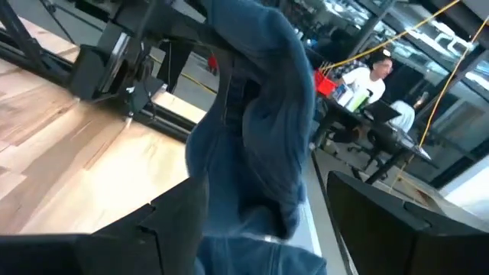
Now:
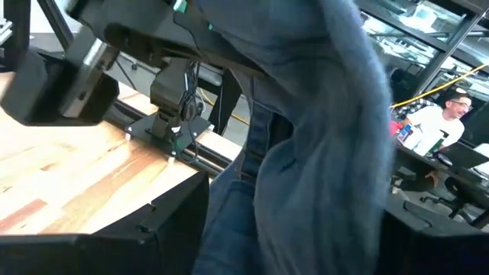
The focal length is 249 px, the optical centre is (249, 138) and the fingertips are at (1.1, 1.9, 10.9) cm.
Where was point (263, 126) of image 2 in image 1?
[239, 87]
